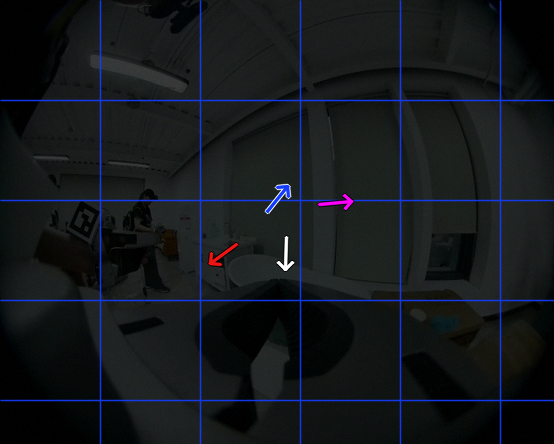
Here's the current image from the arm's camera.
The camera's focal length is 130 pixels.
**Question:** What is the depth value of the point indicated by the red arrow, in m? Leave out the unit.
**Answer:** 1.60

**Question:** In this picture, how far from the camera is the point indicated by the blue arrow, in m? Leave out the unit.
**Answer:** 1.68

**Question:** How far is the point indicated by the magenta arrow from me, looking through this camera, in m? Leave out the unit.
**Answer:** 1.28

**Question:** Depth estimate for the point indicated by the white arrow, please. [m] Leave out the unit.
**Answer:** 1.41

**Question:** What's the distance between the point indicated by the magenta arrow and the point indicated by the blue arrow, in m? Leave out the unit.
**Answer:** 0.79

